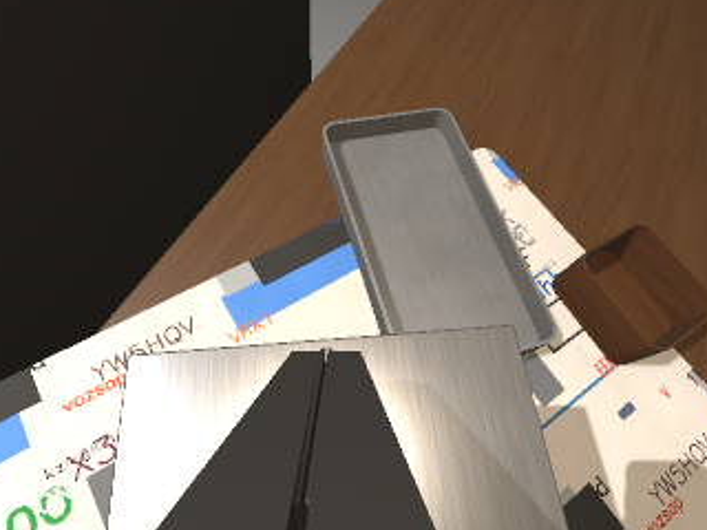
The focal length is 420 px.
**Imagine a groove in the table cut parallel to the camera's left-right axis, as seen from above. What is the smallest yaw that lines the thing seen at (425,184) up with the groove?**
around 74°

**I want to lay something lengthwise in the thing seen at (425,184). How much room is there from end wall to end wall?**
around 222 millimetres

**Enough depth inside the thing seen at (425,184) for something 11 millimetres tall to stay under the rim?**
yep

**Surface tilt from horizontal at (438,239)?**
around 0°

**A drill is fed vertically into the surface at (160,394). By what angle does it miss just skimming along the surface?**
around 90°

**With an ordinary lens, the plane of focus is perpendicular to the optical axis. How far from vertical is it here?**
around 63°

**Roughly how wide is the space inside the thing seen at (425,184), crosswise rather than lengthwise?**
around 115 millimetres

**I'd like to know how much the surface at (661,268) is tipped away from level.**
around 90°

